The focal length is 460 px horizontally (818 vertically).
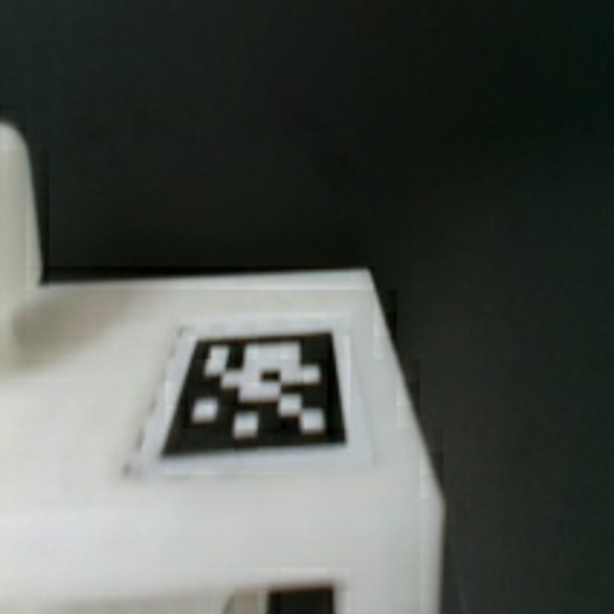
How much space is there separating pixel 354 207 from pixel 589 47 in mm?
48

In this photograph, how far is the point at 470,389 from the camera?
0.099 m

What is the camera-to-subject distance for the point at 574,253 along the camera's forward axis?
95 mm

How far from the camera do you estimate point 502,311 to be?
96 millimetres

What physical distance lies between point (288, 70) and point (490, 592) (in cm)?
8.3

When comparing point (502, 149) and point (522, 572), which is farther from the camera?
point (522, 572)

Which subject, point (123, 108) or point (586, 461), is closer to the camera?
point (123, 108)

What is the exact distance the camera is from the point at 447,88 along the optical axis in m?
0.086

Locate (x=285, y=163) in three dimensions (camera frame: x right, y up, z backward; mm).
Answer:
(-4, 15, -86)

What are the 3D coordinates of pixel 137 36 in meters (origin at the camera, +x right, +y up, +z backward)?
(-0.030, 0.027, -0.080)

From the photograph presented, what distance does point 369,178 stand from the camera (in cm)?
8.8

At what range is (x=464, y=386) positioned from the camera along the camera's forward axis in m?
0.099

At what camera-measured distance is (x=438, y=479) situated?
102 millimetres

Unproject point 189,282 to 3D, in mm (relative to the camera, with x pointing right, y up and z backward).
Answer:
(-22, 3, -88)

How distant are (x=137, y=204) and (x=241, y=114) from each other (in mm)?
22

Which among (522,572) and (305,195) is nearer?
(305,195)

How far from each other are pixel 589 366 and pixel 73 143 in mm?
108

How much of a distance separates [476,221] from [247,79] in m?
0.048

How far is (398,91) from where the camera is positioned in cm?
8.6

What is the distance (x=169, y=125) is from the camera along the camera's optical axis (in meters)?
0.083
